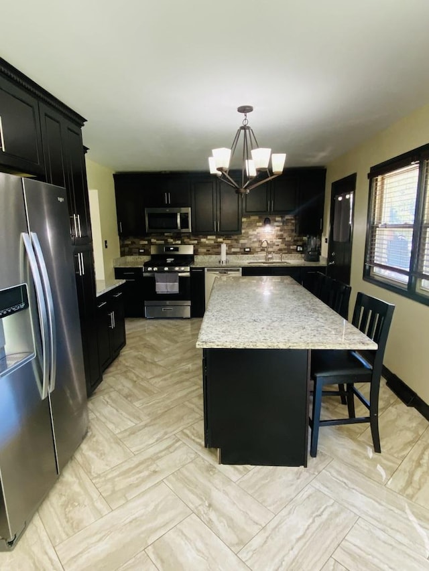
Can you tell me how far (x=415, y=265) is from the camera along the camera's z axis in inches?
97.1

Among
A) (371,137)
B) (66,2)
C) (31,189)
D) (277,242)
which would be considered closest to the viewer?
(66,2)

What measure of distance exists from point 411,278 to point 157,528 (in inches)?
99.3

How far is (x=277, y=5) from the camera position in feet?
4.18

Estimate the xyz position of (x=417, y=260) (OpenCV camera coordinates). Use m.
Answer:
(1.67, -0.21, 2.45)

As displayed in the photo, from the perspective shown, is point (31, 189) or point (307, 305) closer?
point (31, 189)

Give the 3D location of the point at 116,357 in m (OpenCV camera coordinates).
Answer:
(-1.10, 0.81, 3.34)

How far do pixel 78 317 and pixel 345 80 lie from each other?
7.60 feet

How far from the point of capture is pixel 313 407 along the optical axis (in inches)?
74.0

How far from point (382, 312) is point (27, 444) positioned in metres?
2.07

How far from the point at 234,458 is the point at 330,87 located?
8.10ft

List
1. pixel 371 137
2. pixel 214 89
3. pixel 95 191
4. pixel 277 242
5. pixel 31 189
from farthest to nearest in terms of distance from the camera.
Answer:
pixel 277 242
pixel 95 191
pixel 371 137
pixel 214 89
pixel 31 189

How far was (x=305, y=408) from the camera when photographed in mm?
1707

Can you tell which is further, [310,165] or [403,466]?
[310,165]

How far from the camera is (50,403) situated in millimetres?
1650

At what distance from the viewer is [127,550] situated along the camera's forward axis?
135 centimetres

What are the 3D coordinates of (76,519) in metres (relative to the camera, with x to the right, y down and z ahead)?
(-0.69, 1.18, 1.50)

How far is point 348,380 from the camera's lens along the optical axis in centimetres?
183

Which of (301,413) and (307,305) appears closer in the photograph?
(301,413)

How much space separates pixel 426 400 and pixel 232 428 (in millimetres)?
1602

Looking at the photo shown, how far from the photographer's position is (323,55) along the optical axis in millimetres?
1638

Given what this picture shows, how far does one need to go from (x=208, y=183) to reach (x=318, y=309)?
3319 millimetres

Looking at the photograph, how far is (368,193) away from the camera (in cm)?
322
